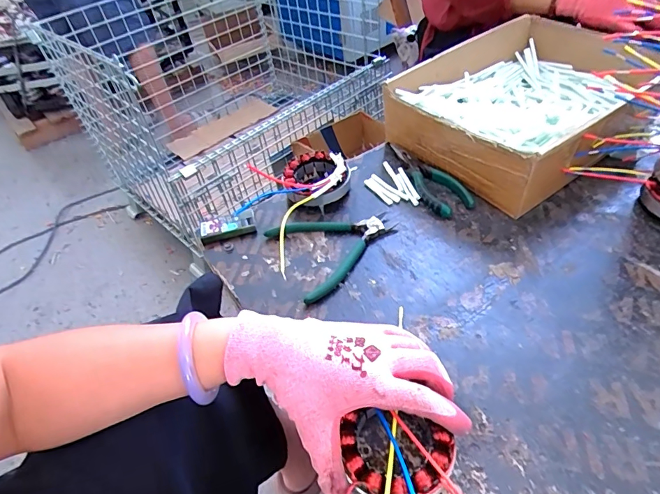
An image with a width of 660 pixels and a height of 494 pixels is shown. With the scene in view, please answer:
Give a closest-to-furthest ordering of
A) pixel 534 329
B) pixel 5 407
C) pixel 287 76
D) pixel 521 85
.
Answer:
pixel 5 407 → pixel 534 329 → pixel 521 85 → pixel 287 76

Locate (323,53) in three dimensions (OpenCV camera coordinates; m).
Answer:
(-0.024, -0.687, 1.499)

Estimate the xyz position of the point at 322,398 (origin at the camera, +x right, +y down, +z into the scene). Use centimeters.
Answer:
(-0.5, 10.5, 29.4)

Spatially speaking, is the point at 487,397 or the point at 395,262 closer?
the point at 487,397

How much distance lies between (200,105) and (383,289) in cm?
144.8

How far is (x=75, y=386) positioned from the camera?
304 mm

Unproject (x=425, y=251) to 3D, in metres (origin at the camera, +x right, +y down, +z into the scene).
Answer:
(0.107, 0.005, 0.471)

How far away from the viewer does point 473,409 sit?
0.35m

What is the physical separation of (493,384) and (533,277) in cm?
13.3

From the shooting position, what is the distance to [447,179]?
21.06 inches

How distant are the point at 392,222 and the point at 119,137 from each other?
3.450ft

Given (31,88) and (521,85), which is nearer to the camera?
(521,85)

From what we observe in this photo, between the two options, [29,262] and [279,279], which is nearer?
[279,279]

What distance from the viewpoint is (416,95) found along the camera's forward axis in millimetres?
580

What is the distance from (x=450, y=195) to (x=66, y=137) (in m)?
2.05

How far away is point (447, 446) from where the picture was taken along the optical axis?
12.11 inches

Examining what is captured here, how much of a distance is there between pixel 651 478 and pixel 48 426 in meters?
0.43

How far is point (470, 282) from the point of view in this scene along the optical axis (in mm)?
436

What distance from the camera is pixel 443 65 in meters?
0.62

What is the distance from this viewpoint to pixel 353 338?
12.54 inches

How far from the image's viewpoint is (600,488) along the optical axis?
0.30 meters

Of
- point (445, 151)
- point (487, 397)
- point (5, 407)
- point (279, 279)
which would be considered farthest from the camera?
point (445, 151)

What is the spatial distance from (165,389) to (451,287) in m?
0.28
